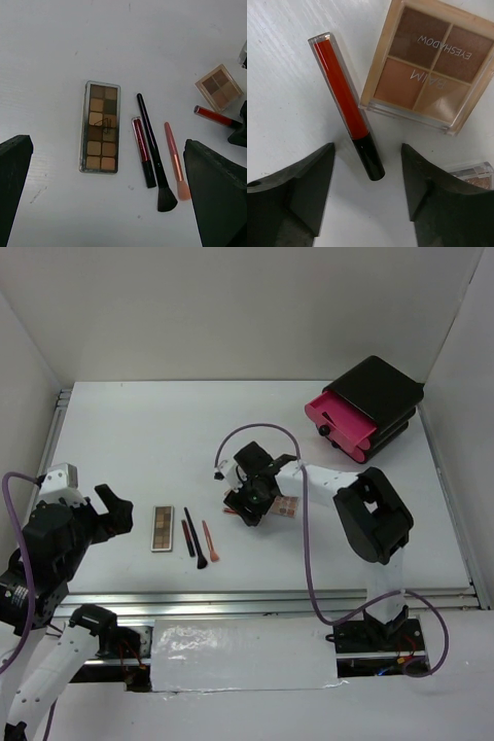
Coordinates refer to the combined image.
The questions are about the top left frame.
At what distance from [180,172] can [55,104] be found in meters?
0.21

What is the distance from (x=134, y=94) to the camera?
0.44 meters

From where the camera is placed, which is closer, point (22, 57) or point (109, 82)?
point (22, 57)

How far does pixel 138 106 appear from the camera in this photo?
434 millimetres

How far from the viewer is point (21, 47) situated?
0.40 metres

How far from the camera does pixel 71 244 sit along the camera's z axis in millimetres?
360

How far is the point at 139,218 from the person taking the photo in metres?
0.40

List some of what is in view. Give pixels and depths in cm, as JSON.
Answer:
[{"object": "dark red pencil", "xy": [142, 151], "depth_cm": 41.3}, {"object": "orange brush", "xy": [175, 162], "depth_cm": 42.7}, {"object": "narrow brown eyeshadow palette", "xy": [101, 127], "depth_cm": 40.1}]

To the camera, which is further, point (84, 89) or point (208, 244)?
point (84, 89)

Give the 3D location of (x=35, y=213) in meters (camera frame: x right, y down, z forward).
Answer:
(-0.109, 0.112, 0.354)

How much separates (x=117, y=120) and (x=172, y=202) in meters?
0.14

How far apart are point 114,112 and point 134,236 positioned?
0.567ft

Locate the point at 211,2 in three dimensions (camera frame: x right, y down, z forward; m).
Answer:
(0.169, -0.232, 0.537)

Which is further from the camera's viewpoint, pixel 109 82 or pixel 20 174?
pixel 109 82

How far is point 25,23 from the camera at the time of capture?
406 mm

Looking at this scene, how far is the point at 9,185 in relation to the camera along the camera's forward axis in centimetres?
12.0

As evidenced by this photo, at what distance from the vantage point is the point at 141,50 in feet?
1.50

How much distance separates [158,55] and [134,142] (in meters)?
0.15
